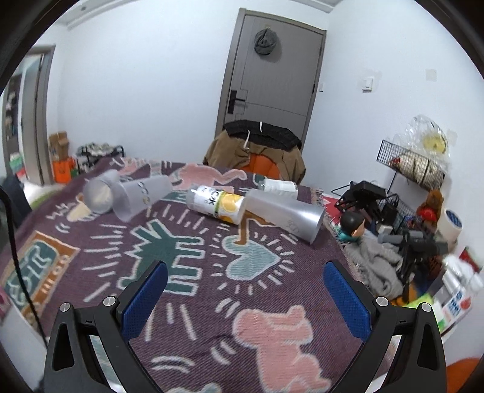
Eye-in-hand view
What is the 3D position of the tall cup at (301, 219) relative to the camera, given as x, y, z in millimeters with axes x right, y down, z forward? (117, 23, 372)
